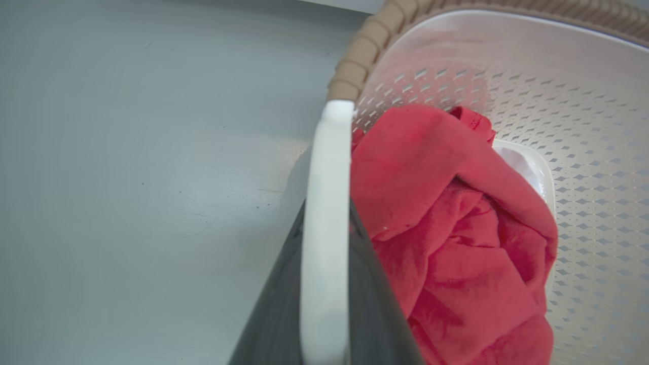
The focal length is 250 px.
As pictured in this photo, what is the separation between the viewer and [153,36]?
0.229 m

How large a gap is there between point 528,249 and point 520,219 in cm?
2.1

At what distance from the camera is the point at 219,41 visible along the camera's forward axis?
238 millimetres

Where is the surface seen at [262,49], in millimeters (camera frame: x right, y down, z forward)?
(-62, -143, 241)

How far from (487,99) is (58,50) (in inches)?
15.32

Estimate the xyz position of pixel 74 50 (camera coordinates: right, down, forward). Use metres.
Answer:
(-0.237, -0.136, 0.217)

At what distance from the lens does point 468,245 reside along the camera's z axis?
6.06 inches

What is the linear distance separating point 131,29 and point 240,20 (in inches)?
4.10

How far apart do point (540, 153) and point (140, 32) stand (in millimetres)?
419

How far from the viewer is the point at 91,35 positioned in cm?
22.1

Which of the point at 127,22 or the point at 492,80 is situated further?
the point at 127,22

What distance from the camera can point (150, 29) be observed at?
0.753 feet

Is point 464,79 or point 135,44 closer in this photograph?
point 464,79

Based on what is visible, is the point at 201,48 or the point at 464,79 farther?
the point at 201,48

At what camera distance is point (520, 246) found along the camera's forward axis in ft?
0.527

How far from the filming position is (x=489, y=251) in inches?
5.93

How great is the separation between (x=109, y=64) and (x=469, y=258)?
13.32 inches

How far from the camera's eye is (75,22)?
0.219 metres

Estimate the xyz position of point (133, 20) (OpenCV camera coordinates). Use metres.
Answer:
(-0.186, -0.169, 0.228)

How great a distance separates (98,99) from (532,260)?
0.369 m

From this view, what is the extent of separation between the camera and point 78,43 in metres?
0.218
